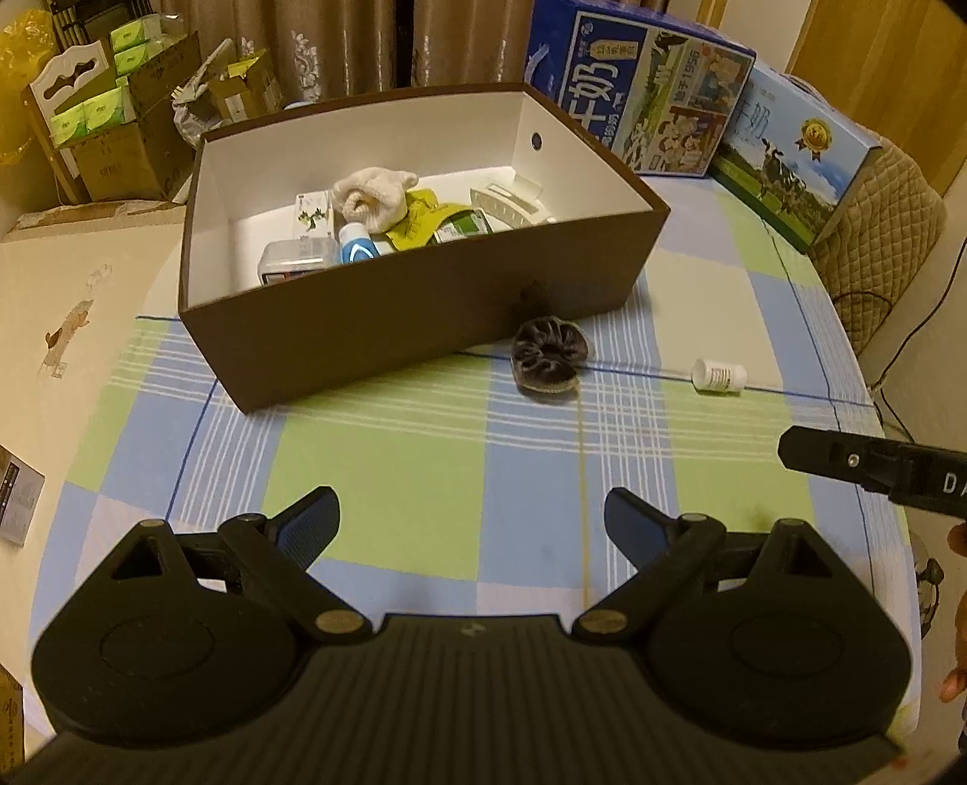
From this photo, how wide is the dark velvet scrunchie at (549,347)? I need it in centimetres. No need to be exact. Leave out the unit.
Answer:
5
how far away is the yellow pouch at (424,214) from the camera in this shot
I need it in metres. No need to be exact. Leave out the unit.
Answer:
0.37
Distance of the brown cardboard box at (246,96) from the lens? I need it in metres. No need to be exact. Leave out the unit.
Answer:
0.68
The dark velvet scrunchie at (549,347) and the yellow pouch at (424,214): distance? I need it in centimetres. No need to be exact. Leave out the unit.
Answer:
17
